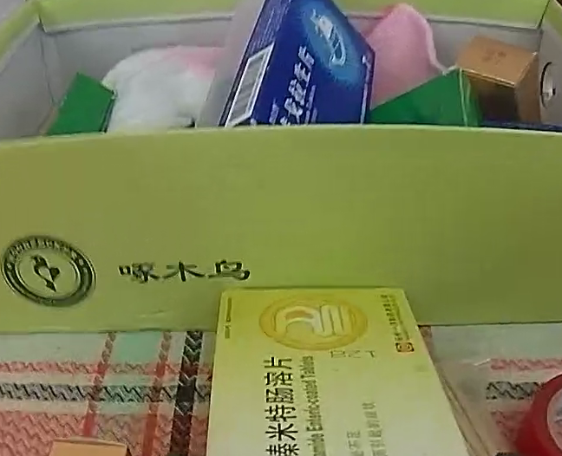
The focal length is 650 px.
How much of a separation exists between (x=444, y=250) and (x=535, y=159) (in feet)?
0.152

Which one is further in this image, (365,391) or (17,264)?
(17,264)

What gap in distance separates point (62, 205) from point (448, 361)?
5.85 inches

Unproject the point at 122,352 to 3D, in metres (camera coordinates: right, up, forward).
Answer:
(-0.060, -0.046, 0.236)

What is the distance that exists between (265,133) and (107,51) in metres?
0.181

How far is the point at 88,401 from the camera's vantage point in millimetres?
218

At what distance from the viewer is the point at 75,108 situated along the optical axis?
25.1cm

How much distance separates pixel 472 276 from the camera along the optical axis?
227mm

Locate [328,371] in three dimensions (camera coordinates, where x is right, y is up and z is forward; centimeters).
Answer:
(1.3, -4.1, 18.2)

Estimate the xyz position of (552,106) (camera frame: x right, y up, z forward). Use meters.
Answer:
(0.138, 0.066, 0.308)

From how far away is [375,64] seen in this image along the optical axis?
0.307m

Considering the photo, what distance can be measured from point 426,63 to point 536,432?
0.573 feet

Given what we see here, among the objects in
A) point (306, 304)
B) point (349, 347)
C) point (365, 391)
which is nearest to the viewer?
point (365, 391)

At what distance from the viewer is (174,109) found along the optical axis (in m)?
0.255

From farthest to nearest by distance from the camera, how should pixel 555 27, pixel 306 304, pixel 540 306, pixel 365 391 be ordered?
pixel 555 27, pixel 540 306, pixel 306 304, pixel 365 391

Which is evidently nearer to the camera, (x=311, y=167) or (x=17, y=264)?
(x=311, y=167)

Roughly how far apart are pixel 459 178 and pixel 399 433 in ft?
0.278

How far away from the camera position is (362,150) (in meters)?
0.193

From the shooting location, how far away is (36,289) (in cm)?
22.9

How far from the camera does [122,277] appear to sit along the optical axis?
22.6 centimetres

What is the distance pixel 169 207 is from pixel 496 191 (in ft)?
0.348

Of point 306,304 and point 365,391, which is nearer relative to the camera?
point 365,391

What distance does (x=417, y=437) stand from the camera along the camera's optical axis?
6.06 inches
